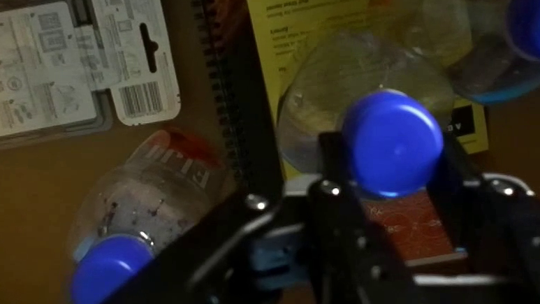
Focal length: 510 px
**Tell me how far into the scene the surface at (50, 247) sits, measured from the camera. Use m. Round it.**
0.40 m

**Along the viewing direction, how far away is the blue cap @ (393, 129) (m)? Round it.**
0.15 m

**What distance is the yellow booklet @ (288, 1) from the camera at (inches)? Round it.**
13 in

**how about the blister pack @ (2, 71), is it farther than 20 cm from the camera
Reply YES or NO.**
YES

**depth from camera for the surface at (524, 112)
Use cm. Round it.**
27 cm

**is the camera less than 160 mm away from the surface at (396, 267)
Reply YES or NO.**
YES

